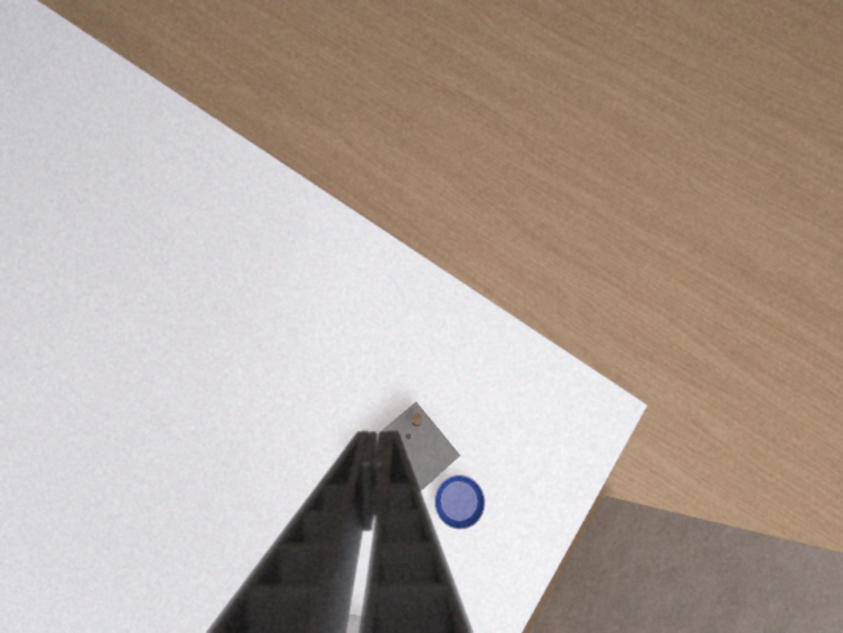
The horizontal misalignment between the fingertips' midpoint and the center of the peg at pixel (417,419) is 3.4 cm.
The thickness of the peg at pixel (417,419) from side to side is 1.0 cm.
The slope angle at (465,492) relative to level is 2°.
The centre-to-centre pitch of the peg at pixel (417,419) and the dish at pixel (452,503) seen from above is 9.4 cm.
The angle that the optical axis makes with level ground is 73°.
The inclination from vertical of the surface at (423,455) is 90°.
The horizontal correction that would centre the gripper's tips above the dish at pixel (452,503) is 7.8 cm.
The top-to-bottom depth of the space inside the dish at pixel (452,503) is 0.9 cm.
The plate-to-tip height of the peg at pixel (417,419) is 4.1 cm.
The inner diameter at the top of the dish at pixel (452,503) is 5.2 cm.
